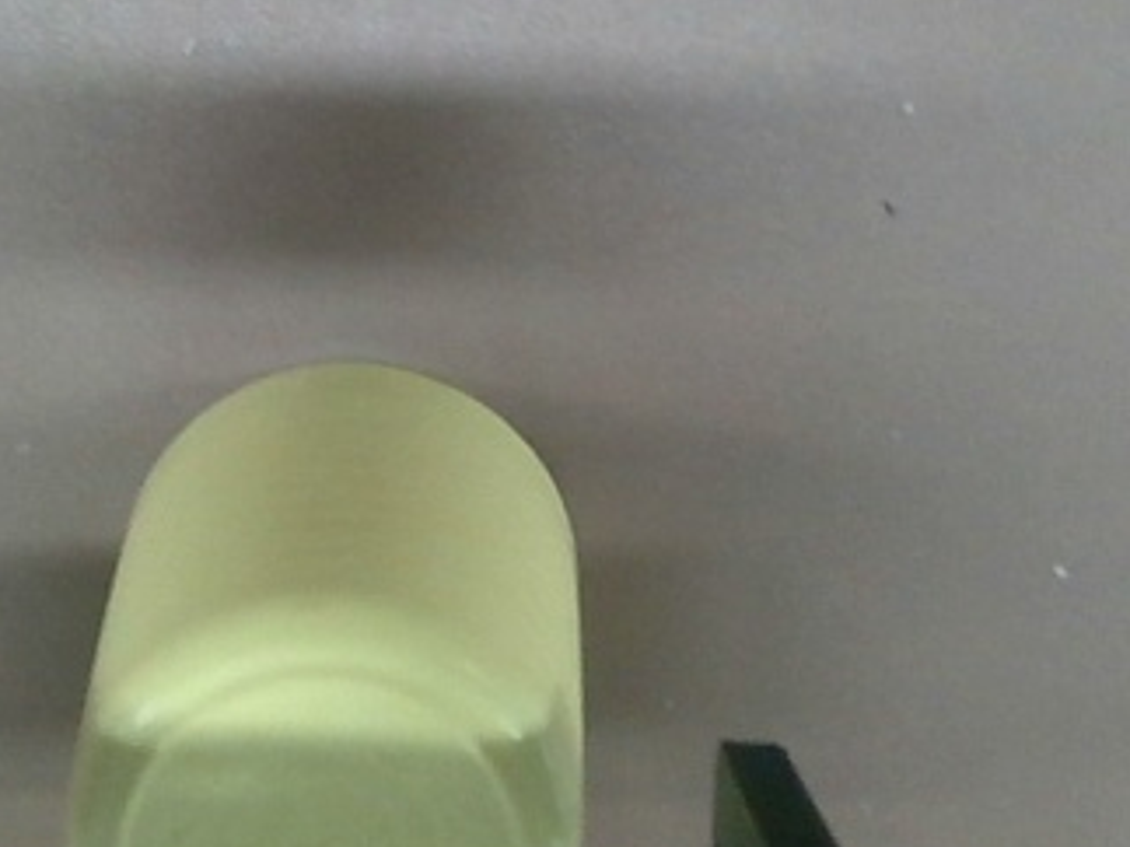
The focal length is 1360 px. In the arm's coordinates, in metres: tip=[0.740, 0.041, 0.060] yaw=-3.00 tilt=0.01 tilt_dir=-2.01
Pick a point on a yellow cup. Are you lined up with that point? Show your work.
Yellow cup: at (330, 750)
Where the gripper would land: (328, 774)
Gap right in the image ≈ 0.001 m
Gap up in the image ≈ 0.013 m
Image right, in the arm's axes = (cos(yaw), sin(yaw)) = (cos(-3.00), sin(-3.00)) = (-0.990, -0.141)
Image up, in the arm's axes = (-sin(yaw), cos(yaw)) = (0.141, -0.990)
Move = gap right * image right + gap up * image up = 0.001 * (-0.990, -0.141) + 0.013 * (0.141, -0.990) = (0.001, -0.013) m
New position = tip + move = (0.740, 0.041) + (0.001, -0.013) = (0.741, 0.028) m
Distance to move = sqrt(0.001^2 + (-0.013)^2) = 0.013 m
Lined up (within 0.02 m)? 0.013 < 0.02, so yes
